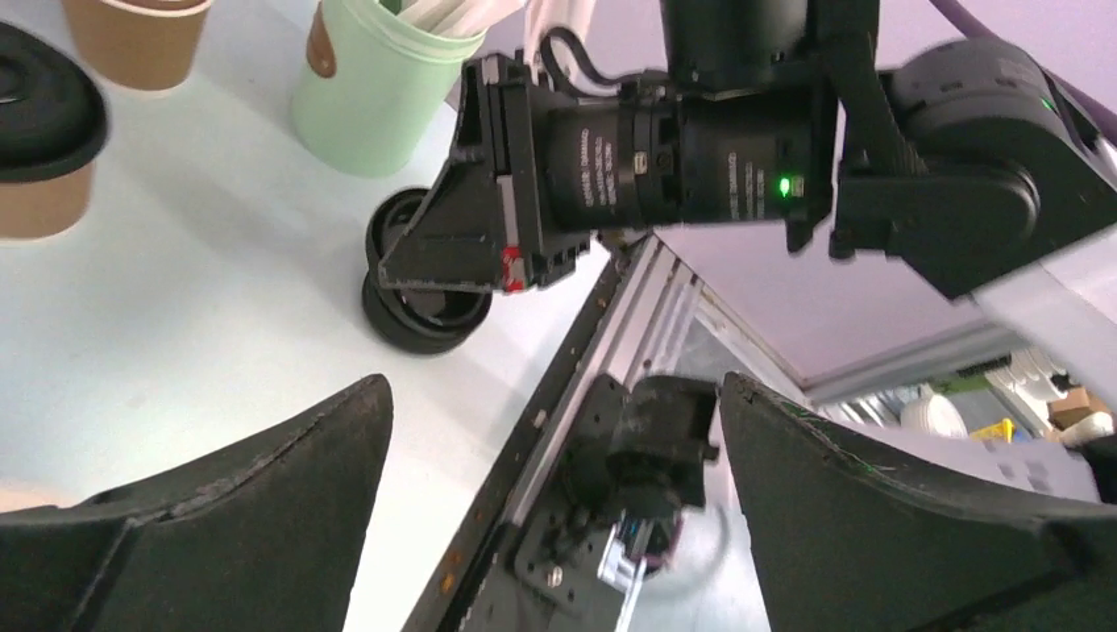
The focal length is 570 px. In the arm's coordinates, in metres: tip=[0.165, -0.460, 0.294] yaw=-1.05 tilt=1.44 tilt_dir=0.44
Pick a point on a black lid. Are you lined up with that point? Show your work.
Black lid: pixel (52, 102)
Where the gripper would land if lowered vertically: (308, 537)
Offset right in the picture ≈ -0.179 m
Offset up in the picture ≈ 0.166 m
Picture right, in the arm's axes = (cos(yaw), sin(yaw)) = (cos(-1.05), sin(-1.05)) = (0.498, -0.867)
Picture up, in the arm's axes = (-sin(yaw), cos(yaw)) = (0.867, 0.498)
Move = offset right × picture right + offset up × picture up = -0.179 × (0.498, -0.867) + 0.166 × (0.867, 0.498) = (0.055, 0.238) m
Goal = tip + move = (0.165, -0.460) + (0.055, 0.238) = (0.220, -0.222) m
Length of the move = √(0.055² + 0.238²) = 0.244 m
Lined up (within 0.02 m)? 0.244 ≥ 0.02, so no
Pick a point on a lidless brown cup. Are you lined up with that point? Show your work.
Lidless brown cup: pixel (137, 36)
Where the gripper would land if lowered vertically: (308, 537)
Offset right in the picture ≈ -0.177 m
Offset up in the picture ≈ 0.265 m
Picture right, in the arm's axes = (cos(yaw), sin(yaw)) = (cos(-1.05), sin(-1.05)) = (0.498, -0.867)
Picture up, in the arm's axes = (-sin(yaw), cos(yaw)) = (0.867, 0.498)
Move = offset right × picture right + offset up × picture up = -0.177 × (0.498, -0.867) + 0.265 × (0.867, 0.498) = (0.142, 0.285) m
Goal = tip + move = (0.165, -0.460) + (0.142, 0.285) = (0.307, -0.175) m
Length of the move = √(0.142² + 0.285²) = 0.318 m
Lined up (within 0.02 m)? 0.318 ≥ 0.02, so no
